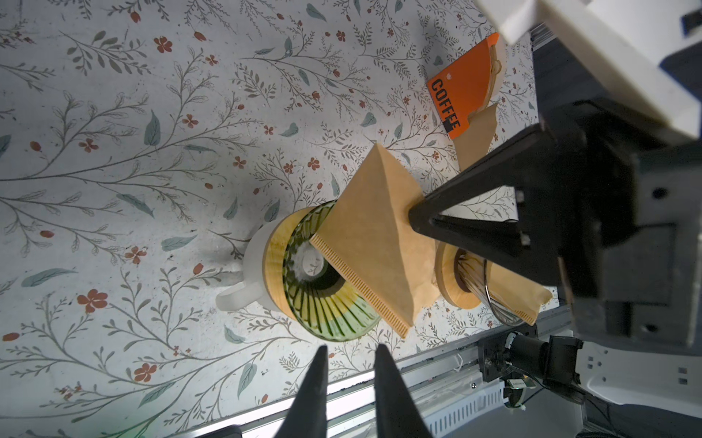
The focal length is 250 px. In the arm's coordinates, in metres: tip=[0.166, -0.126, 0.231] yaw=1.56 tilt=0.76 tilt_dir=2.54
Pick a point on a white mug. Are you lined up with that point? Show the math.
White mug: pixel (249, 291)
Going straight down, the gripper lands at: (294, 319)
Offset right in the image ≈ -0.017 m
Offset up in the image ≈ 0.009 m
Image right, in the arm's axes = (cos(yaw), sin(yaw)) = (cos(1.56), sin(1.56)) = (0.011, 1.000)
Image up, in the arm's axes = (-sin(yaw), cos(yaw)) = (-1.000, 0.011)
Move = offset right * image right + offset up * image up = -0.017 * (0.011, 1.000) + 0.009 * (-1.000, 0.011) = (-0.009, -0.017) m
Goal = tip + move = (0.166, -0.126) + (-0.009, -0.017) = (0.157, -0.143) m
Distance to move = sqrt((-0.009)^2 + (-0.017)^2) = 0.019 m
Lined up (within 0.02 m)? 0.019 < 0.02, so yes
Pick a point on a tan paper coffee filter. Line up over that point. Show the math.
Tan paper coffee filter: pixel (366, 241)
Going straight down, the gripper lands at: (294, 319)
Offset right in the image ≈ 0.042 m
Offset up in the image ≈ 0.047 m
Image right, in the arm's axes = (cos(yaw), sin(yaw)) = (cos(1.56), sin(1.56)) = (0.011, 1.000)
Image up, in the arm's axes = (-sin(yaw), cos(yaw)) = (-1.000, 0.011)
Move = offset right * image right + offset up * image up = 0.042 * (0.011, 1.000) + 0.047 * (-1.000, 0.011) = (-0.047, 0.043) m
Goal = tip + move = (0.166, -0.126) + (-0.047, 0.043) = (0.119, -0.083) m
Distance to move = sqrt((-0.047)^2 + 0.043^2) = 0.064 m
Lined up already (within 0.02 m)? 0.064 >= 0.02, so no
